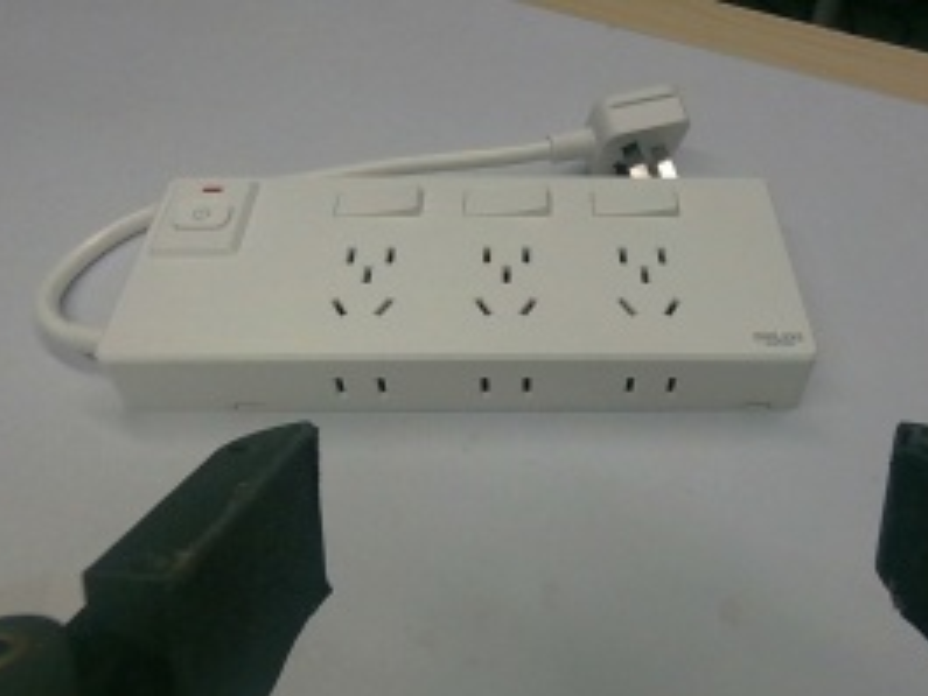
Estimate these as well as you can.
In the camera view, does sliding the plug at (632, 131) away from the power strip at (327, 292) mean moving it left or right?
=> Right.
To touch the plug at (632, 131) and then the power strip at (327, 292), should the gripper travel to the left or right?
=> Left.
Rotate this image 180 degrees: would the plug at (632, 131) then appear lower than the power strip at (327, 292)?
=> Yes.
